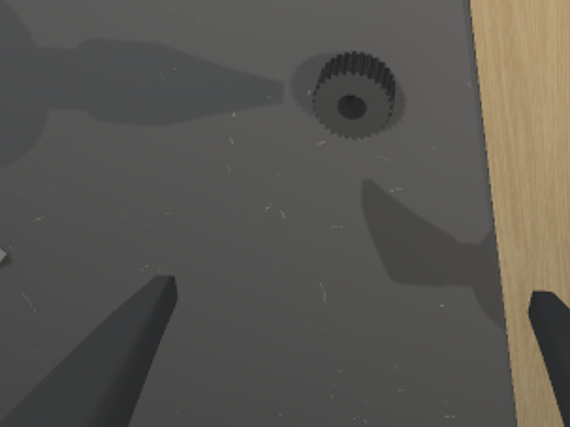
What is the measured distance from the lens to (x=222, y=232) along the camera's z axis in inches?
12.85

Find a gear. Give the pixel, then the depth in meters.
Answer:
[352,110], 0.240 meters

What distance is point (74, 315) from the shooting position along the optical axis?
41.7 cm

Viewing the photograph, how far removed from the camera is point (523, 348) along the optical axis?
6.032 feet

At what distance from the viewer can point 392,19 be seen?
219 millimetres

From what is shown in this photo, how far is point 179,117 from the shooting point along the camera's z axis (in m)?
0.277

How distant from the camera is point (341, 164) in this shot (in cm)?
27.5

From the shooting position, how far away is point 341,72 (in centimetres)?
22.2

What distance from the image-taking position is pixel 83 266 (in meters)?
0.376
